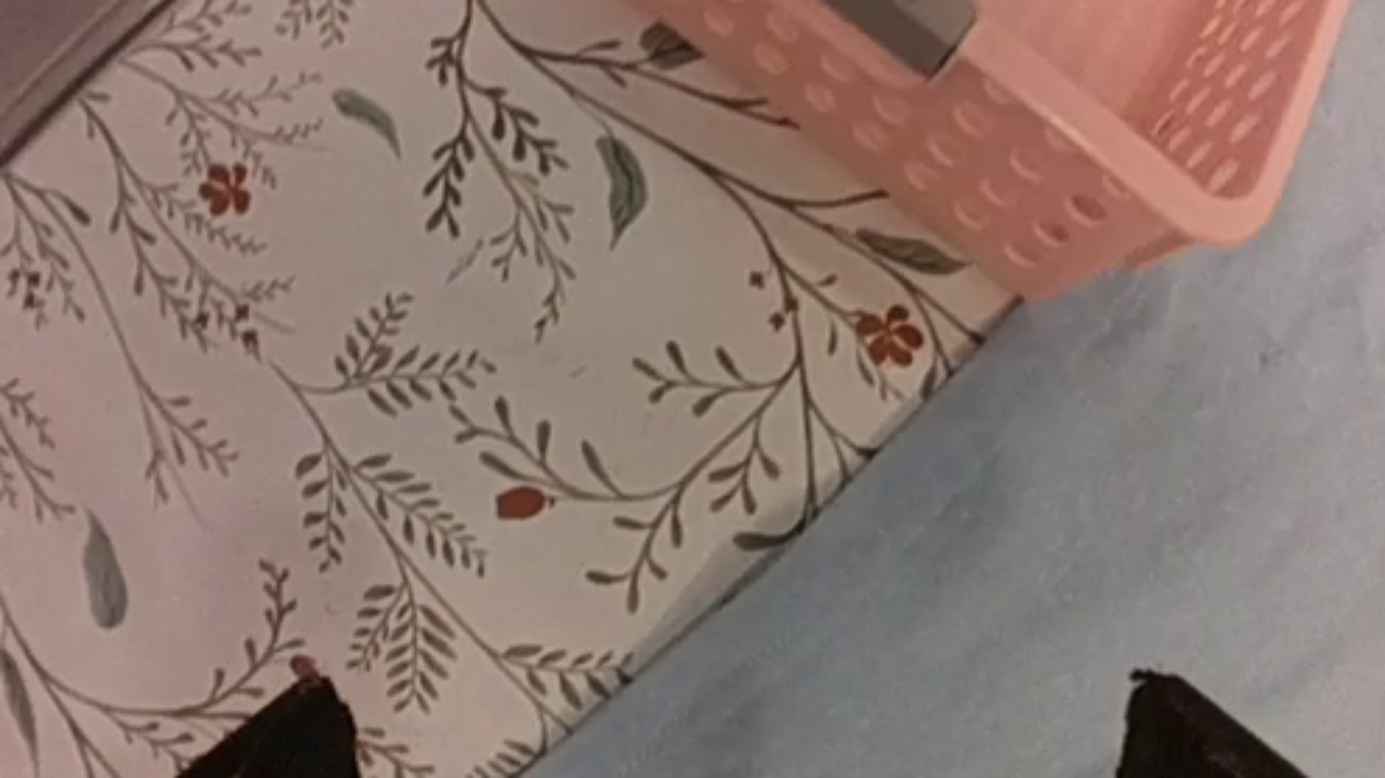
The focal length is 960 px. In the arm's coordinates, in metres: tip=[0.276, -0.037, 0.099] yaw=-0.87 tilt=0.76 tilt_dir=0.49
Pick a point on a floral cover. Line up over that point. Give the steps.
Floral cover: at (270, 298)
Going straight down, the gripper lands at: (646, 638)
Gap right in the image ≈ -0.086 m
Gap up in the image ≈ 0.070 m
Image right, in the arm's axes = (cos(yaw), sin(yaw)) = (cos(-0.87), sin(-0.87)) = (0.645, -0.764)
Image up, in the arm's axes = (-sin(yaw), cos(yaw)) = (0.764, 0.645)
Move = gap right × image right + gap up × image up = -0.086 × (0.645, -0.764) + 0.070 × (0.764, 0.645) = (-0.002, 0.111) m
Goal = tip + move = (0.276, -0.037) + (-0.002, 0.111) = (0.274, 0.074) m
Distance to move = √((-0.002)² + 0.111²) = 0.111 m
Lined up before moving (within 0.02 m)? 0.111 ≥ 0.02, so no
